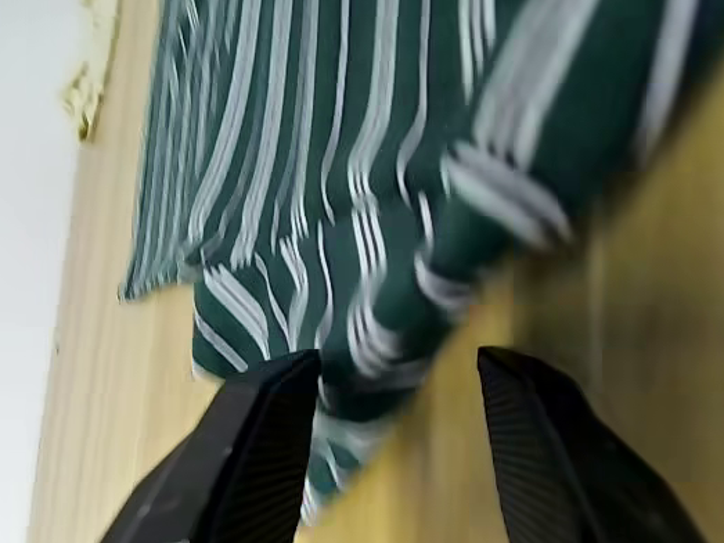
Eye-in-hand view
Quick one: the spot at 607,139 nearer the lens than the spot at 344,82?
1: No
2: Yes
2
Quick one: the spot at 508,310 nearer the lens than the spot at 638,430?
1: No
2: Yes
1
Let me know the depth of the spot at 690,229.
1: 5.4 inches
2: 2.8 inches
3: 1.5 inches
2
